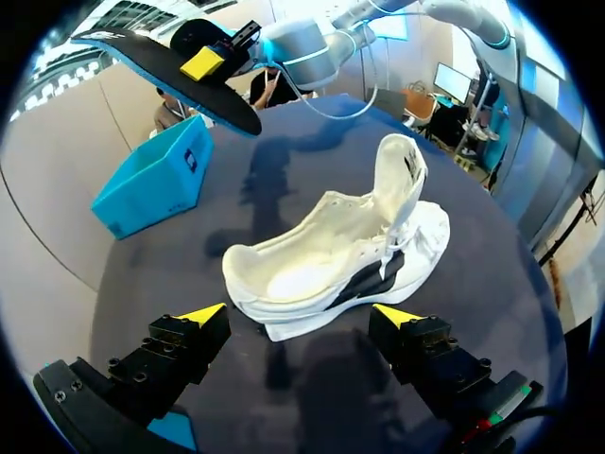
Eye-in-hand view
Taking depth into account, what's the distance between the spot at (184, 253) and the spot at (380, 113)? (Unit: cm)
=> 76.5 cm
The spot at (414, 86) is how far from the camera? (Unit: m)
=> 1.270 m
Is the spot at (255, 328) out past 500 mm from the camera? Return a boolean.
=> false
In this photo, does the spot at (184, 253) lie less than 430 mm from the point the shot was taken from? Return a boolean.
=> true
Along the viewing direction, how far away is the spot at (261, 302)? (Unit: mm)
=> 152 mm
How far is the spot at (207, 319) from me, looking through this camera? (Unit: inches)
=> 3.3 in
